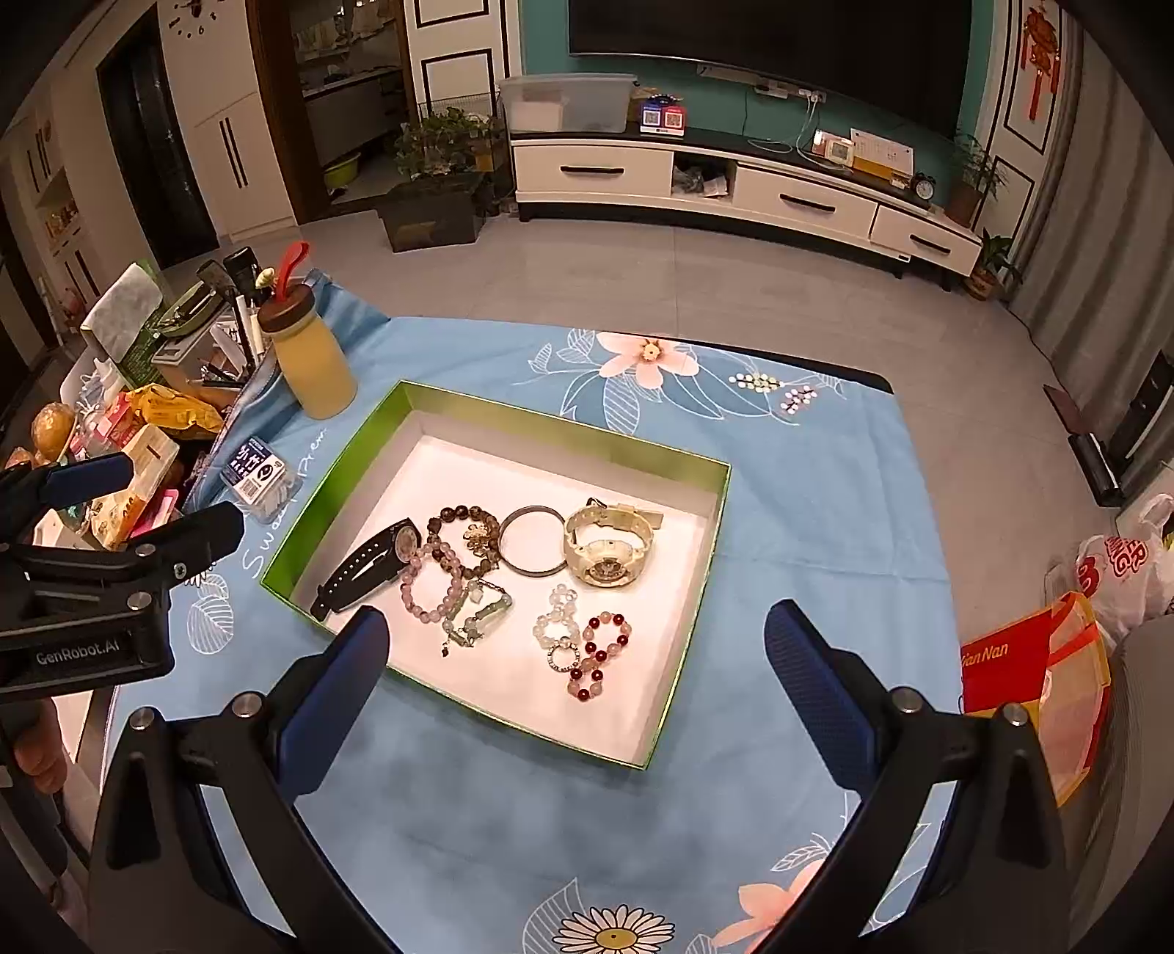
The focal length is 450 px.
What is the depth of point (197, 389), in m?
0.408
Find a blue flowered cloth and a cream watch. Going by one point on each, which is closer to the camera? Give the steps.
Blue flowered cloth: pixel (478, 836), depth ≈ 22.2 cm
Cream watch: pixel (601, 561), depth ≈ 30.2 cm
Comparison: 22.2 < 30.2
Closer: blue flowered cloth
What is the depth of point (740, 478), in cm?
38.0
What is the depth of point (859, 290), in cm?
142.2
